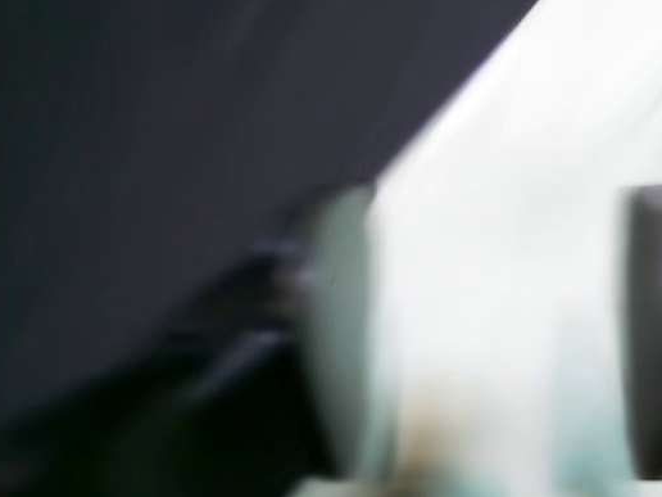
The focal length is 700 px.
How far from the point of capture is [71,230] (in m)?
0.211

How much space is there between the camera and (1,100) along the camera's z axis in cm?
21.3

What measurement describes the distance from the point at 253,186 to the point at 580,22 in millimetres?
102

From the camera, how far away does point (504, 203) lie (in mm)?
191

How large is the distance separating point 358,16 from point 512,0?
0.141ft

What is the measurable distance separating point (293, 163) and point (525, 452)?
104 millimetres

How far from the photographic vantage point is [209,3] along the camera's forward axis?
204 mm

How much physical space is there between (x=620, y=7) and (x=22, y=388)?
0.639ft

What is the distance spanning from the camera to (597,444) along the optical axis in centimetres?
18.9

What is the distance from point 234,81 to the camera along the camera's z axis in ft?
0.668

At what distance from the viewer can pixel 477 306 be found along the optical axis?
0.634 ft

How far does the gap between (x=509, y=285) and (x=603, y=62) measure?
6.9cm

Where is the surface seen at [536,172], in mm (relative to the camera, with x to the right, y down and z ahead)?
(58, -22, 190)

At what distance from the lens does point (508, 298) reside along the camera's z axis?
0.629 ft

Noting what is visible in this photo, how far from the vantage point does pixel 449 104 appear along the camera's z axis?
0.635ft

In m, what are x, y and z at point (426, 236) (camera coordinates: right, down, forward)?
(0.027, -0.003, 0.195)

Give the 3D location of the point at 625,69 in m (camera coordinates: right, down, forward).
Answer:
(0.082, -0.051, 0.185)
